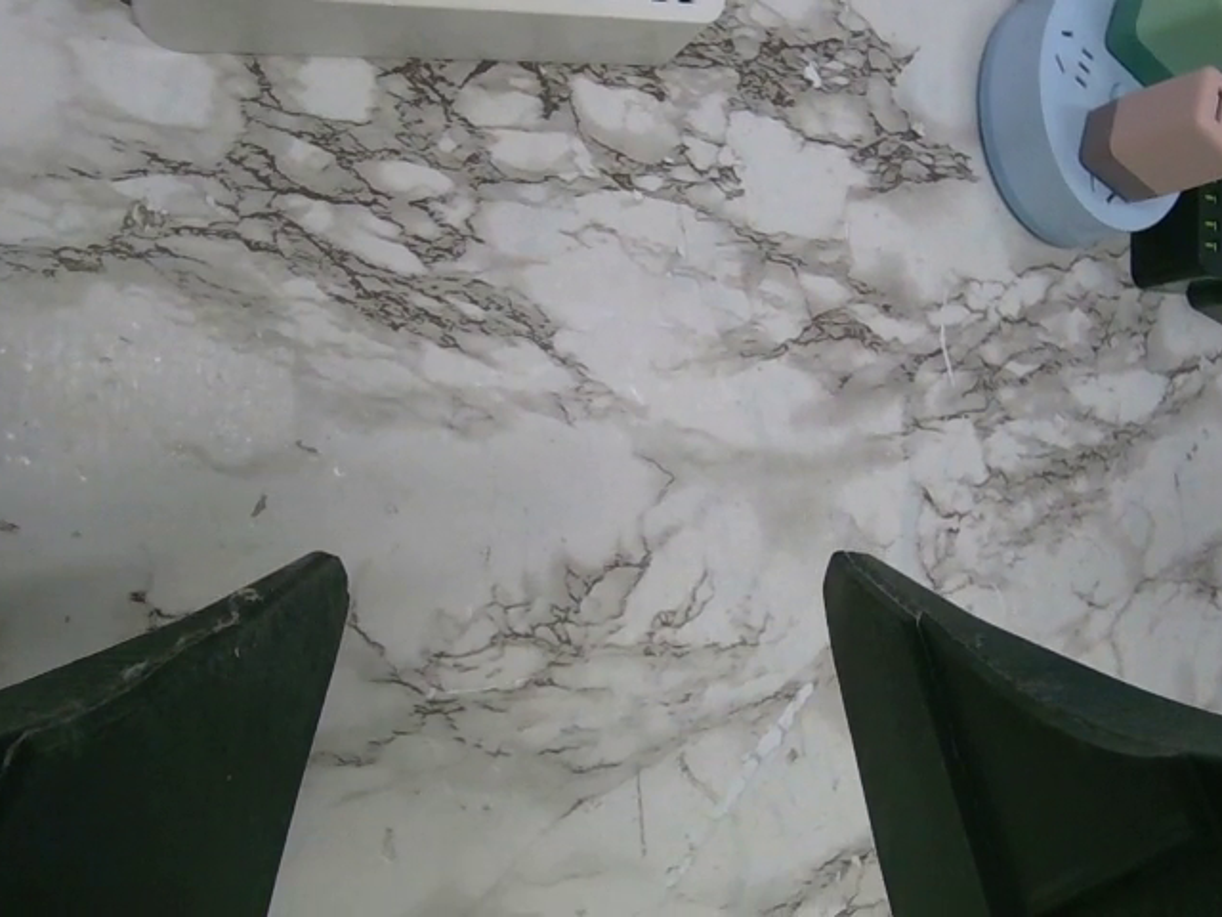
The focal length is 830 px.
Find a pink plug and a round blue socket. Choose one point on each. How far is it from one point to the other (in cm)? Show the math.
Pink plug: at (1169, 142), depth ≈ 30.3 cm
Round blue socket: at (1051, 71), depth ≈ 32.1 cm
Gap across the image ≈ 4.9 cm
Depth gap = 32.1 - 30.3 = 1.8 cm
Straight-line distance = √(gap across the image² + depth gap²) = √(4.9² + 1.8²) = 5.2 cm
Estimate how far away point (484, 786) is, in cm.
25.0
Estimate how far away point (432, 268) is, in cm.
23.9
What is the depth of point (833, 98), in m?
0.307
